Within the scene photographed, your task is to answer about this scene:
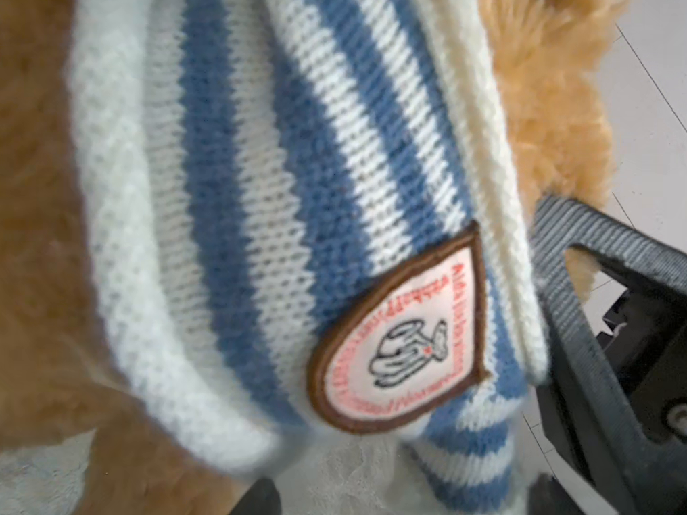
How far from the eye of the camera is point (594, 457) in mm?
112

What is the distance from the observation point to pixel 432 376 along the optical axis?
3.41 inches

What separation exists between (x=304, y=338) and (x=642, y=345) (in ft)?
0.349

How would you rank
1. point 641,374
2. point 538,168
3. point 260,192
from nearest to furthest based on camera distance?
point 260,192 → point 538,168 → point 641,374

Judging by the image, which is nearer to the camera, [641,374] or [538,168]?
[538,168]

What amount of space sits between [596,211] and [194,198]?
91mm

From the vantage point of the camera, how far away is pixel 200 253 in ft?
0.232

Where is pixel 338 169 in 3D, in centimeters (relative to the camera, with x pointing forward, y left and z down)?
(6.8, 0.0, -1.2)

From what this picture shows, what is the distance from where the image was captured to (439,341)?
84 mm

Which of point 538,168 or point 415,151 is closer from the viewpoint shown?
point 415,151

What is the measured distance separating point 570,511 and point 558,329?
0.039m

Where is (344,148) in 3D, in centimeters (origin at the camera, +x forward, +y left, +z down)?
(6.8, -0.1, -1.5)

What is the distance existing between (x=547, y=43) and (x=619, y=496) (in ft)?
0.338

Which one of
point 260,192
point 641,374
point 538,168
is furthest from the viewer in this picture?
point 641,374

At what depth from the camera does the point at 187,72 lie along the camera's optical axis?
0.071 m

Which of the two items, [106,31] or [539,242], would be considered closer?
[106,31]

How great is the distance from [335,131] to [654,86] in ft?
2.357

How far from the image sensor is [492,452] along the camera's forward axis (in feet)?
0.340

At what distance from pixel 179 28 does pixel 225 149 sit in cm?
2.0

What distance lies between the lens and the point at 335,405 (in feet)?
0.257

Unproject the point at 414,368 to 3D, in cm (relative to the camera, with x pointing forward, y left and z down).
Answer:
(8.3, -1.4, 1.9)

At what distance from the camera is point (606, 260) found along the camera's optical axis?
0.364ft

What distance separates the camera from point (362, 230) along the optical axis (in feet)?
0.235
